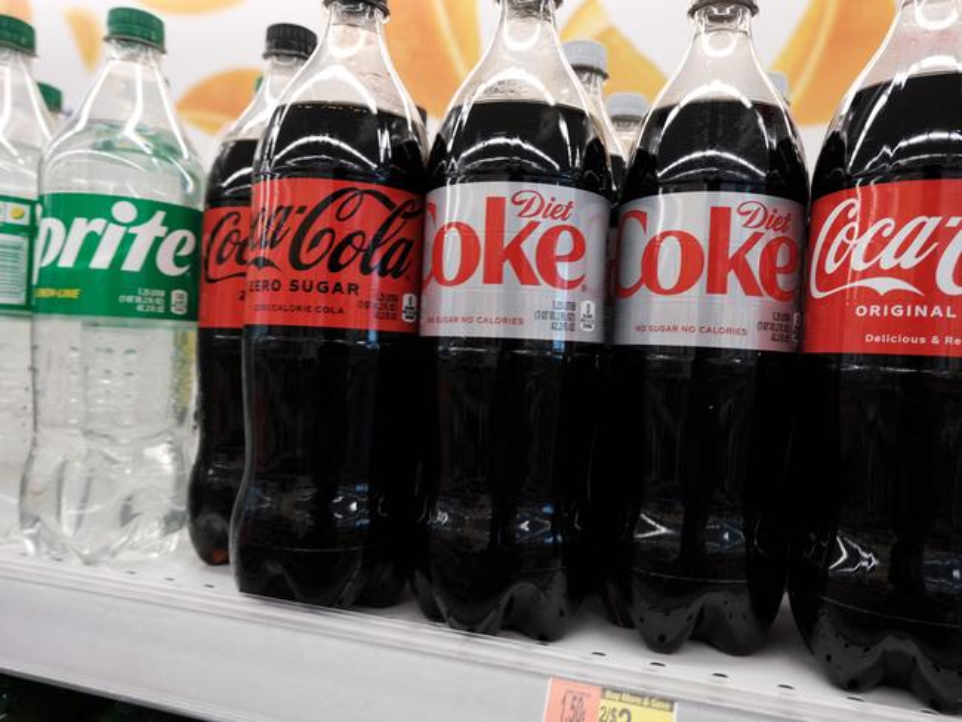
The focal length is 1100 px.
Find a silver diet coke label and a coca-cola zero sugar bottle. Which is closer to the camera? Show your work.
Silver diet coke label: pixel (709, 271), depth ≈ 49.7 cm
Coca-cola zero sugar bottle: pixel (228, 299), depth ≈ 62.7 cm
Compare the depths: 49.7 < 62.7
Closer to the camera: silver diet coke label
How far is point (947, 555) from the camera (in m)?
0.463
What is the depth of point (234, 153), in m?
0.640
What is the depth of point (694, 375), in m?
0.507
